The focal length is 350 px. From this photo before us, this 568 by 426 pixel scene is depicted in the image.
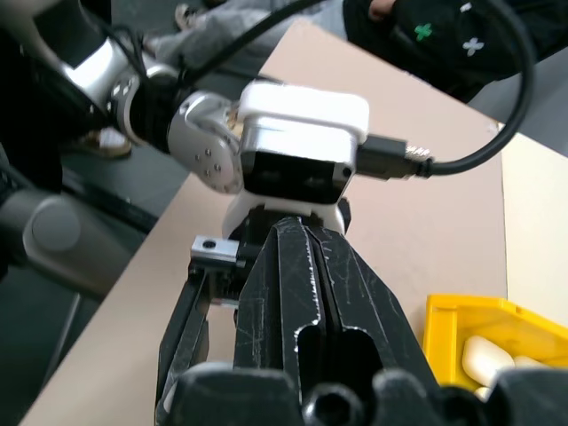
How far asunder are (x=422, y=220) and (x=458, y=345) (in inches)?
5.81

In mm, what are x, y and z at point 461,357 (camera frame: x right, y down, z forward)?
(181, 143, 342)

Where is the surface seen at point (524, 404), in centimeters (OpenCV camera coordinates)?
(3.0, 2.3, 4.2)

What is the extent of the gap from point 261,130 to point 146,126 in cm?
17.6

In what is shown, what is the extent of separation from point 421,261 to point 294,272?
1.191 ft

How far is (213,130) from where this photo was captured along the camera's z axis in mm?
232

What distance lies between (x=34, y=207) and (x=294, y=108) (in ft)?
1.288

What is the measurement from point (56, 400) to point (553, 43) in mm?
1174

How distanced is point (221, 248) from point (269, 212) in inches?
1.06

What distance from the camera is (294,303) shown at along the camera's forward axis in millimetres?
61

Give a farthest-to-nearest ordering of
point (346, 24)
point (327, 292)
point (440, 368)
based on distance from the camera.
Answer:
1. point (346, 24)
2. point (440, 368)
3. point (327, 292)

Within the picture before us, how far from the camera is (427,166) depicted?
146 millimetres

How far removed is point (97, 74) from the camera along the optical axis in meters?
0.260

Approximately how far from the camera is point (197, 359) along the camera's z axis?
114 mm

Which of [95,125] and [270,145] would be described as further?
[95,125]

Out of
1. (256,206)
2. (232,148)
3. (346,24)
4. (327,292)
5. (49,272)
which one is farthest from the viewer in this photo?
(346,24)

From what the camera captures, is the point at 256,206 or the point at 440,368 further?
the point at 440,368

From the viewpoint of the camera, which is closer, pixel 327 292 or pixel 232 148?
pixel 327 292

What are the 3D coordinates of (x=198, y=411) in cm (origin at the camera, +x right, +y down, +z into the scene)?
(-1.0, 2.5, 4.4)

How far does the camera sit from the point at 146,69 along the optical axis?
26.2 centimetres

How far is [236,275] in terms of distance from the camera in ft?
0.452

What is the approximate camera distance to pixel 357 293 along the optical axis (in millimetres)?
65

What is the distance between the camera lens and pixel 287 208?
5.95 inches
